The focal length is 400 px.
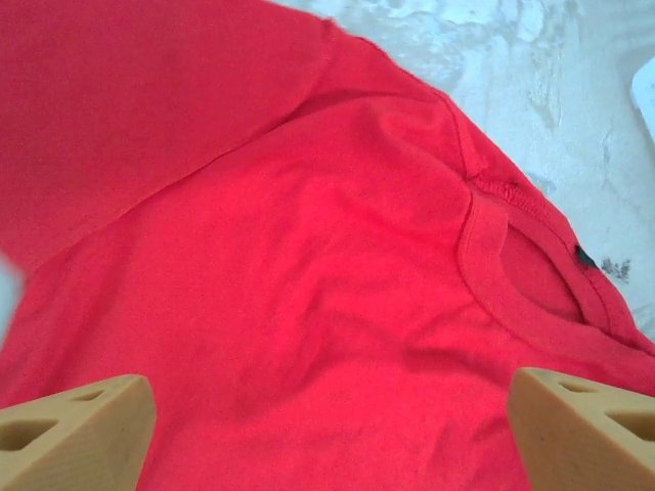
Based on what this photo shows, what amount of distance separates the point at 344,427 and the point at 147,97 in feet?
0.680

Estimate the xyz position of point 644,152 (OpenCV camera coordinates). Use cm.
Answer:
(27.1, -7.6, 33.3)

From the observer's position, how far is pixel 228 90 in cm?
22.6

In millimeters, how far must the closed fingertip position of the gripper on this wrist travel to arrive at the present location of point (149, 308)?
136

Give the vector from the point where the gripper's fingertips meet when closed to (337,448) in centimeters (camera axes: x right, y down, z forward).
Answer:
(0.7, 7.7, 12.1)

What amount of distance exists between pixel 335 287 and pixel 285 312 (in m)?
0.032

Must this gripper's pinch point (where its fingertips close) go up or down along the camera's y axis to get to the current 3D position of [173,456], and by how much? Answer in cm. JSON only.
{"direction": "down", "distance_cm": 6.9}

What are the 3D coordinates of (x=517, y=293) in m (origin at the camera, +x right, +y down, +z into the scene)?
(0.129, 0.033, 0.263)

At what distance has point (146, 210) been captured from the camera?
0.203 m

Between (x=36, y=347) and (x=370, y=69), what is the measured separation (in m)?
0.239

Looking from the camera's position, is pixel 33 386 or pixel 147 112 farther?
pixel 147 112

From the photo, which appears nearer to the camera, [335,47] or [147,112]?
[147,112]

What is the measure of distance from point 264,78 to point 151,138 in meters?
0.074

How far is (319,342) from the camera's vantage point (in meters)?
0.222

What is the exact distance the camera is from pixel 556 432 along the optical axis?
7.6cm

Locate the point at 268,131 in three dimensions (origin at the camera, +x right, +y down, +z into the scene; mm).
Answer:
(-32, -65, 232)

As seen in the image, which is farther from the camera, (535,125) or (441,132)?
(535,125)

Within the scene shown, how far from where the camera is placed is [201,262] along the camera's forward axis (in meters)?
0.208

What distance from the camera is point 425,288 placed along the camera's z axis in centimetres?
24.8

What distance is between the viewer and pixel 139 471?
0.089 metres

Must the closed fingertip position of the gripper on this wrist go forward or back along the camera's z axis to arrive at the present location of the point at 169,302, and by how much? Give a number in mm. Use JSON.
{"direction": "forward", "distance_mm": 107}

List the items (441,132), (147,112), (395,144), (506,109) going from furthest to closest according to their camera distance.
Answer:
(506,109) > (441,132) > (395,144) > (147,112)

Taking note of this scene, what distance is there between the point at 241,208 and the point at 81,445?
6.28 inches

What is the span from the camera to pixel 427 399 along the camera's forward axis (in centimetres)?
23.5

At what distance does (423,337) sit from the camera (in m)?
0.242

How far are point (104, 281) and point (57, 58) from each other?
0.381 ft

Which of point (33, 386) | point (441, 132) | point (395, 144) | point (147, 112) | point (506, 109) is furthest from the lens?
point (506, 109)
